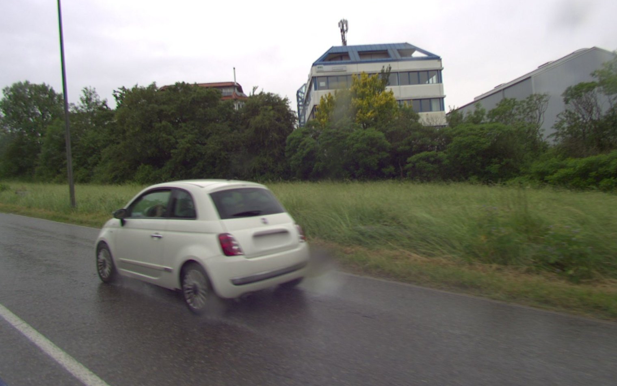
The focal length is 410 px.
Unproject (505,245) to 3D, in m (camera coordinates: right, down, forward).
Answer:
(2.72, 0.70, 5.64)

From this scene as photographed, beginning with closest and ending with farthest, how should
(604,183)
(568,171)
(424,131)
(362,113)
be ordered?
(604,183) → (568,171) → (424,131) → (362,113)

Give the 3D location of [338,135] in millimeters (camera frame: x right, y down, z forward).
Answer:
(2301, -4252, 30358)

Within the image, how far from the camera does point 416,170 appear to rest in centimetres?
3194

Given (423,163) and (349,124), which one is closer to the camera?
(423,163)

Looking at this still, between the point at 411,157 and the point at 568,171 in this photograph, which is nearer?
the point at 568,171

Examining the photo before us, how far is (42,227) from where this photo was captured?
14128mm

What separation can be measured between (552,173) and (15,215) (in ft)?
95.9

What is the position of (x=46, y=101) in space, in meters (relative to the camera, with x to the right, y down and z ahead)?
(-38.04, -12.90, 58.23)

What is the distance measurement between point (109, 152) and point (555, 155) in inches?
1475

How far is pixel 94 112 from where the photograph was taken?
168 ft

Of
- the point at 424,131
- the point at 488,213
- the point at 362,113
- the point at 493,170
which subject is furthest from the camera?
the point at 362,113

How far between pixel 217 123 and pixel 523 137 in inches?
1096

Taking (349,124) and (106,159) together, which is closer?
(349,124)

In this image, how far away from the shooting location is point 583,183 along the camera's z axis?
22.7 meters

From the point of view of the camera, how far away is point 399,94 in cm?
4662

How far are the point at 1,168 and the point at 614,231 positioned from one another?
69.3m

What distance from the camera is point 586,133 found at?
102ft

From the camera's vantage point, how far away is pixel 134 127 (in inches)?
1499

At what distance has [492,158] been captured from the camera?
2913cm

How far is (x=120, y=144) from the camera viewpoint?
38.2 metres

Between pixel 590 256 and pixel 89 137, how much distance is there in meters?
50.4

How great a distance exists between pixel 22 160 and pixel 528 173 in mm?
63606
